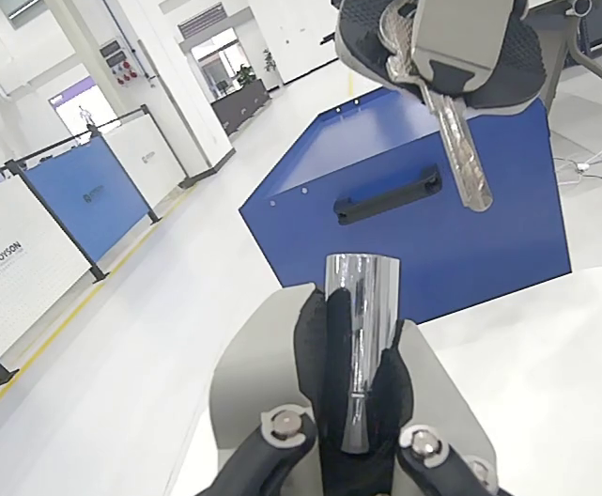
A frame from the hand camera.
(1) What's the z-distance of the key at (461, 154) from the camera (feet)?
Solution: 0.4 feet
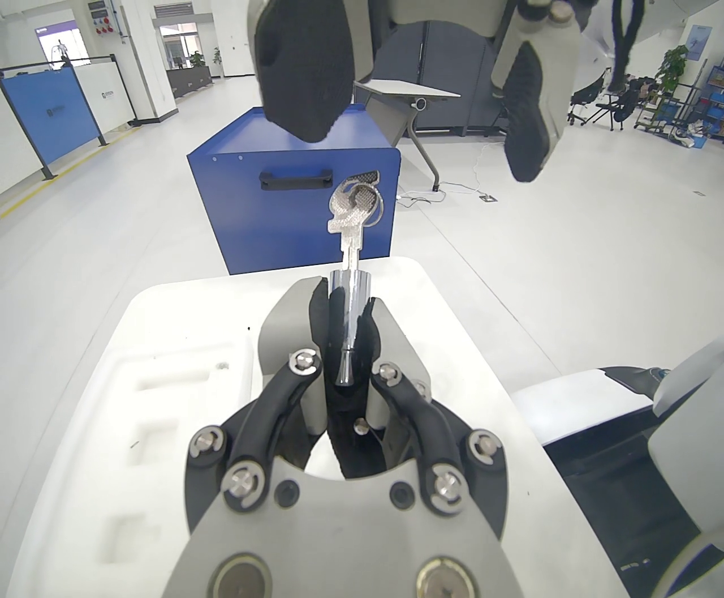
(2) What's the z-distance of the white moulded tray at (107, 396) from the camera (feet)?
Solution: 1.1 feet
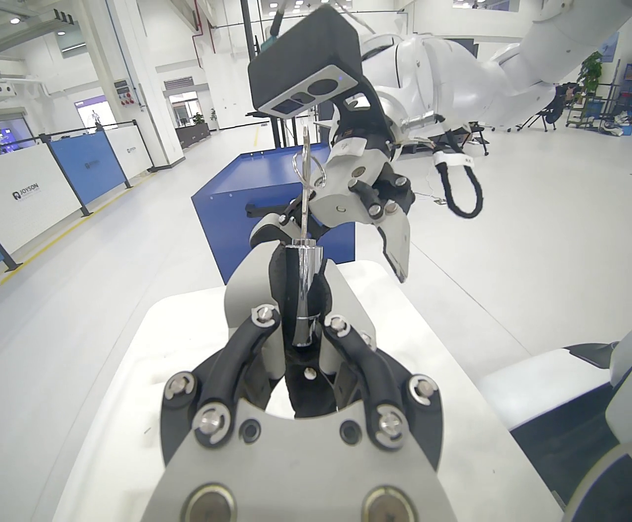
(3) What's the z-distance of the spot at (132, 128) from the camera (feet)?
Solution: 15.7 feet
